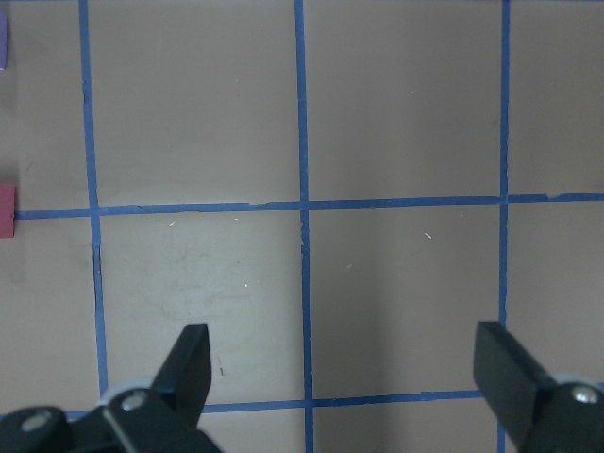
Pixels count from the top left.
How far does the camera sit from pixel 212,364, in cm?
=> 52.2
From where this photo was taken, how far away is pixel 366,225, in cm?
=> 52.1
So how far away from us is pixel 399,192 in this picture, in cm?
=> 52.1
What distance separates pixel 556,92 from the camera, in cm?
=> 52.3
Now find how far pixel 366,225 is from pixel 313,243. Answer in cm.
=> 6.6
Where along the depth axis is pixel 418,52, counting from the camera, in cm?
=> 51.1
